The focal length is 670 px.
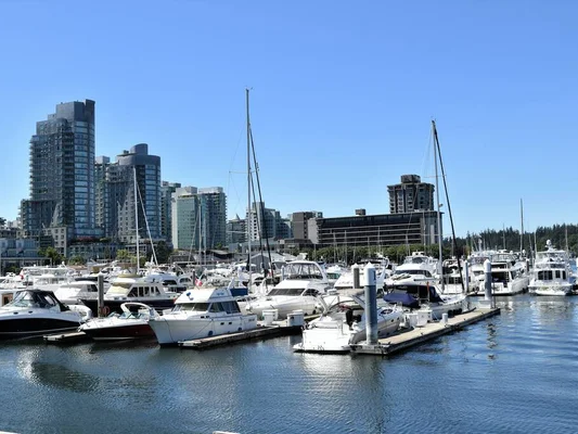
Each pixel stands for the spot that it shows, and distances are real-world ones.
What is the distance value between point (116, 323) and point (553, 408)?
2489cm

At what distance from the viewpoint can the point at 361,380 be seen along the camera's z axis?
81.9 feet

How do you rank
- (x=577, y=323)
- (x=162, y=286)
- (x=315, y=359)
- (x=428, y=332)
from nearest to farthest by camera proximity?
(x=315, y=359), (x=428, y=332), (x=577, y=323), (x=162, y=286)

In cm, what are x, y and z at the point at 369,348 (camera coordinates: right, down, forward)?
(356, 585, 2966)

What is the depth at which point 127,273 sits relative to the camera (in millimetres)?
51268

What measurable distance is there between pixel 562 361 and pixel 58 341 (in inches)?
1037

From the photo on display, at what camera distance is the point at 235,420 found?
1989 centimetres

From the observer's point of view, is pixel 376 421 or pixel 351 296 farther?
pixel 351 296

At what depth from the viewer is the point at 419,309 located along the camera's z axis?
135 feet

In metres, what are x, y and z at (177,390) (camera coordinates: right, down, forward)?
(-4.07, 6.30, 24.43)

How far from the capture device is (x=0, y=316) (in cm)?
3987

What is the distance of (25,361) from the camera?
32.1 metres

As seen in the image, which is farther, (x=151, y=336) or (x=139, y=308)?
(x=139, y=308)

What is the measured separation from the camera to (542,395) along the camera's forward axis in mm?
22097

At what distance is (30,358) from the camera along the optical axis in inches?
1298

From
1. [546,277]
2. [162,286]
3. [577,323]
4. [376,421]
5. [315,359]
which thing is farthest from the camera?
[546,277]

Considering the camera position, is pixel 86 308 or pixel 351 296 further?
pixel 86 308

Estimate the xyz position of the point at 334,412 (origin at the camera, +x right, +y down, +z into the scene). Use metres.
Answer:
(1.39, 5.96, 20.36)

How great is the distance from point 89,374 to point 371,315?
40.8ft

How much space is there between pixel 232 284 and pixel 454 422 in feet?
108

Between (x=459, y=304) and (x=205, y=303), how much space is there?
20.8 meters

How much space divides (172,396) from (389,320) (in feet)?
50.2

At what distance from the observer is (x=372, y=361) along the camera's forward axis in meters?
28.4
